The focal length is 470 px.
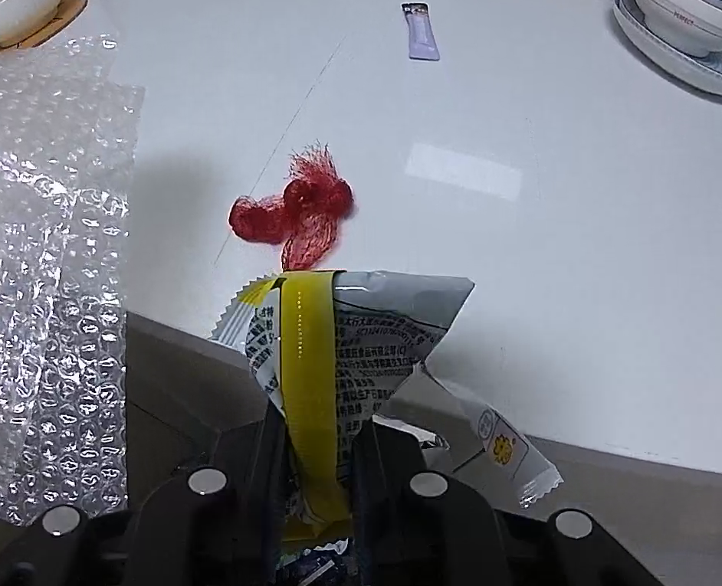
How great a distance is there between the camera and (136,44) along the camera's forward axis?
42.0 cm

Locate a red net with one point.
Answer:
(300, 211)

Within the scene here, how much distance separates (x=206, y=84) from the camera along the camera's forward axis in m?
0.37

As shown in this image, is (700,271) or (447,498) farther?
(700,271)

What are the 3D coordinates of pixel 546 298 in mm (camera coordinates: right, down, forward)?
(109, 4, 262)

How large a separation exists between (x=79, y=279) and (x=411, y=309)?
13.9 cm

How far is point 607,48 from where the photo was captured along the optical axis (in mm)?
394

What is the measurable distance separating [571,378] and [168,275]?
0.24m

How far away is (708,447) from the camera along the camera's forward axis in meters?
0.21

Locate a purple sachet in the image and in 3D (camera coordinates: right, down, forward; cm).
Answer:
[420,33], at (5.9, -24.0, 39.0)

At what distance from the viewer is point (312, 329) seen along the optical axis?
94 millimetres

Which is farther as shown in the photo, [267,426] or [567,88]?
[567,88]

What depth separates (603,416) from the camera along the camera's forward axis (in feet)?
0.75

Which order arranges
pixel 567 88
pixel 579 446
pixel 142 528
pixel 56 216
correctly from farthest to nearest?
pixel 567 88
pixel 579 446
pixel 56 216
pixel 142 528

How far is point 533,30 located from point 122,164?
41.7 centimetres

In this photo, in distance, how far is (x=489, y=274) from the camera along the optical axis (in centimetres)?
27.1

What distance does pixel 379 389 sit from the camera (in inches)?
3.98

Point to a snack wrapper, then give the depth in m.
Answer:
[349, 345], 0.099 m

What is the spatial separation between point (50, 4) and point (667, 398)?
2.580 feet

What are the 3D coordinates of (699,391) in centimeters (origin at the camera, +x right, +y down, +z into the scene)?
(20.7, 6.1, 22.9)
